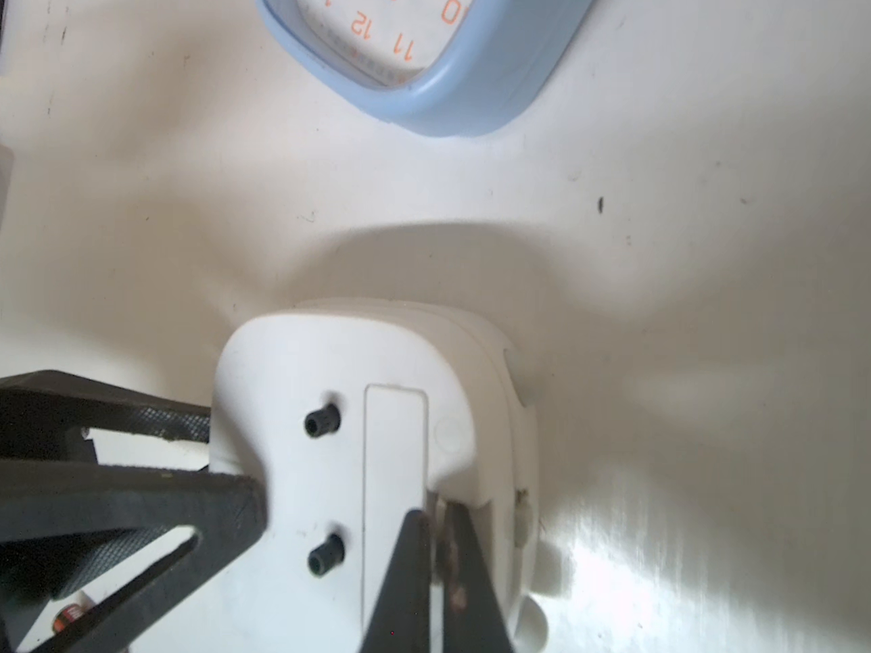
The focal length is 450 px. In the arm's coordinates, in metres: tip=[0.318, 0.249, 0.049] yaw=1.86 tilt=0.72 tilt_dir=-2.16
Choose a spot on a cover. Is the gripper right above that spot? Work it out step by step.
Cover: at (395, 440)
Where the gripper would land: (496, 477)
Offset right in the picture ≈ -0.011 m
Offset up in the picture ≈ 0.017 m
Picture right, in the arm's axes = (cos(yaw), sin(yaw)) = (cos(1.86), sin(1.86)) = (-0.285, 0.958)
Picture up, in the arm's axes = (-sin(yaw), cos(yaw)) = (-0.958, -0.285)
Move = offset right · picture right + offset up · picture up = -0.011 · (-0.285, 0.958) + 0.017 · (-0.958, -0.285) = (-0.013, -0.015) m
Goal = tip + move = (0.318, 0.249) + (-0.013, -0.015) = (0.305, 0.234) m
Distance to move = √((-0.013)² + (-0.015)²) = 0.01985 m
Lined up (within 0.02 m)? 0.01985 < 0.02, so yes
